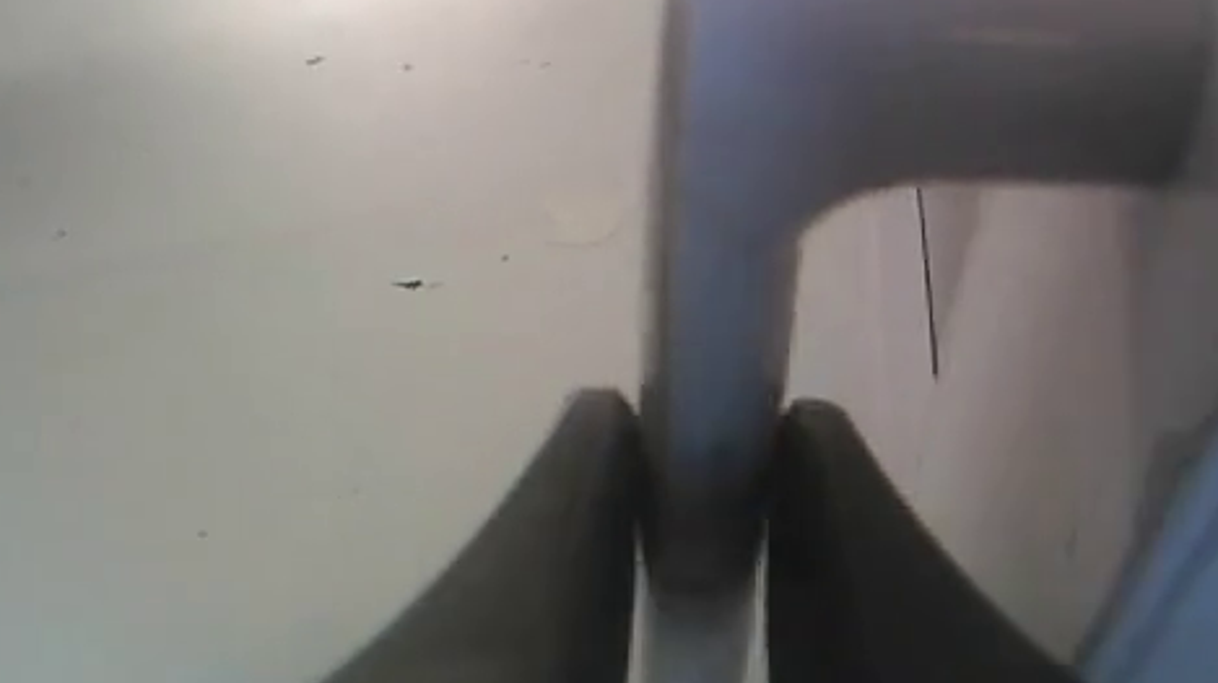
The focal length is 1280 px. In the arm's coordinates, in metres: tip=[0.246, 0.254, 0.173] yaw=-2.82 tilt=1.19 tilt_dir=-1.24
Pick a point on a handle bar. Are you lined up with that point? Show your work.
Handle bar: at (720, 338)
Where the gripper would land if lowered vertically: (697, 493)
Offset right in the image ≈ 0.002 m
Offset up in the image ≈ -0.001 m
Image right, in the arm's axes = (cos(yaw), sin(yaw)) = (cos(-2.82), sin(-2.82)) = (-0.949, -0.316)
Image up, in the arm's axes = (-sin(yaw), cos(yaw)) = (0.316, -0.949)
Move = offset right · image right + offset up · image up = 0.002 · (-0.949, -0.316) + (-0.001) · (0.316, -0.949) = (-0.002, 0.000) m
Target = tip + move = (0.246, 0.254) + (-0.002, 0.000) = (0.244, 0.254) m
Length of the move = √((-0.002)² + 0.000²) = 0.002 m
Lined up (within 0.02 m)? 0.002 < 0.02, so yes
